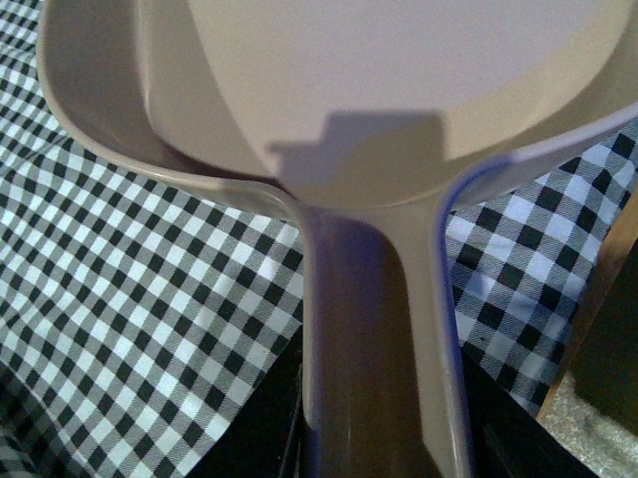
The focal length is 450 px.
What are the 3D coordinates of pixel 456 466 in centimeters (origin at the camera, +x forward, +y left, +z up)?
(7.0, -2.2, -3.6)

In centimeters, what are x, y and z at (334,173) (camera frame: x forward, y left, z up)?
(16.2, -0.6, 2.4)

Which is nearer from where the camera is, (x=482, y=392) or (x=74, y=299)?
(x=482, y=392)

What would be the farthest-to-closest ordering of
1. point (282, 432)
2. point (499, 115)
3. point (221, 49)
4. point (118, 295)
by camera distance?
point (118, 295) > point (221, 49) > point (499, 115) > point (282, 432)

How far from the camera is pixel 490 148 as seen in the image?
151 mm

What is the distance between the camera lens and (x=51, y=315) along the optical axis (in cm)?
28.7

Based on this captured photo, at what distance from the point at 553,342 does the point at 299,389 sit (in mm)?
166

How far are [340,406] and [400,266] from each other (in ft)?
0.101

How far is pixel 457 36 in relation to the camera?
162 mm

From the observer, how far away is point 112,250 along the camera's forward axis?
28.8 centimetres

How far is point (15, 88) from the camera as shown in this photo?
39.0cm

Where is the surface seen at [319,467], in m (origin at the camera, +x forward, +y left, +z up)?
(0.071, 0.000, -0.037)

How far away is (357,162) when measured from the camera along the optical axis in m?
0.161

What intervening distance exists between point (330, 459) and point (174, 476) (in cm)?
18.3

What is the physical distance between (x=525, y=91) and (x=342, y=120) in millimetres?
65

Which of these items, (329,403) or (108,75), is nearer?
(329,403)

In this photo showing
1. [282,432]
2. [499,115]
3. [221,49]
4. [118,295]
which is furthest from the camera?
[118,295]

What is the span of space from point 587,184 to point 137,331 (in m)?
0.252

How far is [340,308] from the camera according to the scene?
0.090 m

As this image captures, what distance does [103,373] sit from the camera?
26.3cm

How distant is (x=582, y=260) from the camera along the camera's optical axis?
205mm

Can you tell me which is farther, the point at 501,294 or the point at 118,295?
the point at 118,295

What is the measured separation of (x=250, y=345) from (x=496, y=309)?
123 millimetres
